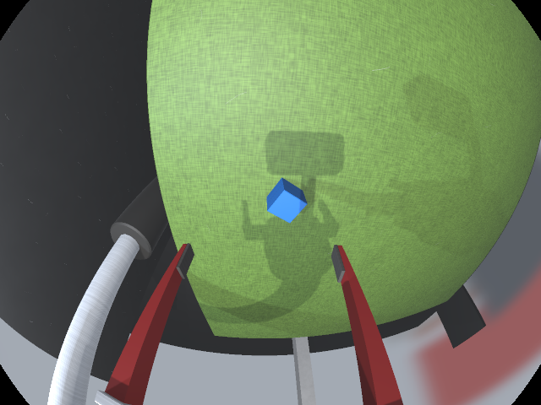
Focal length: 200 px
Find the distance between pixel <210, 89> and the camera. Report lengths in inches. 7.2 inches
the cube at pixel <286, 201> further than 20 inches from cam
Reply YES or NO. NO
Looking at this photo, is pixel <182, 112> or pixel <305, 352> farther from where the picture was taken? pixel <305, 352>
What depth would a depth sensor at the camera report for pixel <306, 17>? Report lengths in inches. 5.5 inches
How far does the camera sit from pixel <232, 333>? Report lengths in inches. 21.0 inches
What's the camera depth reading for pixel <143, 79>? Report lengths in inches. 21.3 inches
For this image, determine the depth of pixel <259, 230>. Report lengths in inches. 11.4 inches
